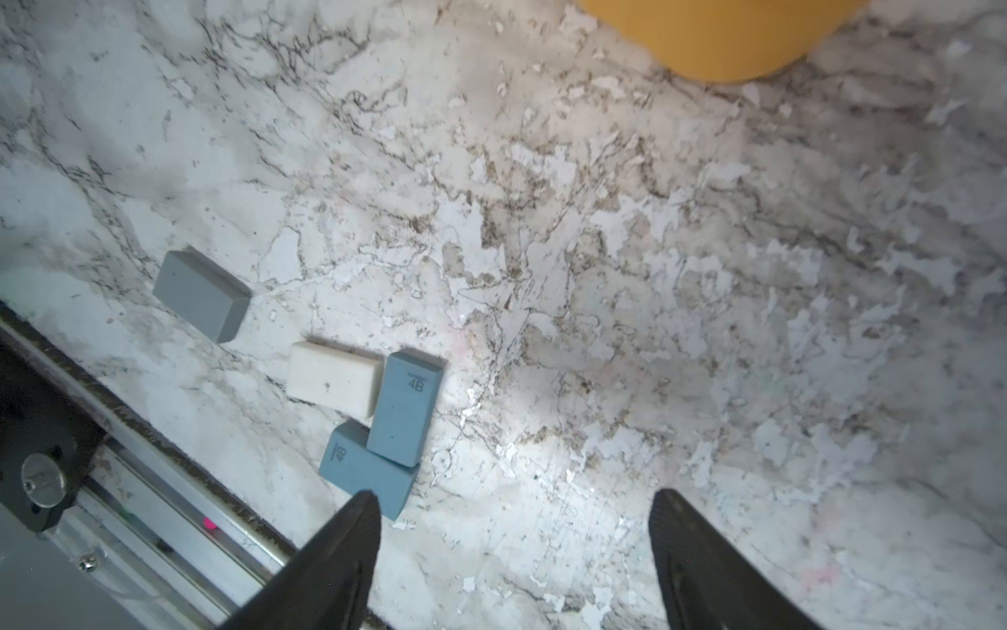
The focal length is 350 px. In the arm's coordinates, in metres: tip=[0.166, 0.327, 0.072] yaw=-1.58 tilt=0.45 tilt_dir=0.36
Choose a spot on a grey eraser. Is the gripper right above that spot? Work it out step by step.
Grey eraser: at (197, 290)
Going straight down, the gripper lands at: (531, 425)
Offset right in the image ≈ -0.167 m
Offset up in the image ≈ 0.055 m
Image right, in the arm's axes = (cos(yaw), sin(yaw)) = (cos(-1.58), sin(-1.58)) = (-0.009, -1.000)
Image up, in the arm's axes = (-sin(yaw), cos(yaw)) = (1.000, -0.009)
Move = offset right * image right + offset up * image up = -0.167 * (-0.009, -1.000) + 0.055 * (1.000, -0.009) = (0.057, 0.167) m
Goal = tip + move = (0.166, 0.327) + (0.057, 0.167) = (0.223, 0.494) m
Distance to move = sqrt(0.057^2 + 0.167^2) = 0.176 m
Lined up (within 0.02 m)? 0.176 >= 0.02, so no
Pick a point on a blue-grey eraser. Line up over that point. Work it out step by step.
Blue-grey eraser: at (354, 469)
Going straight down, the gripper lands at: (531, 425)
Offset right in the image ≈ -0.084 m
Offset up in the image ≈ -0.024 m
Image right, in the arm's axes = (cos(yaw), sin(yaw)) = (cos(-1.58), sin(-1.58)) = (-0.009, -1.000)
Image up, in the arm's axes = (-sin(yaw), cos(yaw)) = (1.000, -0.009)
Move = offset right * image right + offset up * image up = -0.084 * (-0.009, -1.000) + (-0.024) * (1.000, -0.009) = (-0.023, 0.084) m
Goal = tip + move = (0.166, 0.327) + (-0.023, 0.084) = (0.143, 0.411) m
Distance to move = sqrt((-0.023)^2 + 0.084^2) = 0.087 m
Lined up to begin with (within 0.02 m)? 0.087 >= 0.02, so no
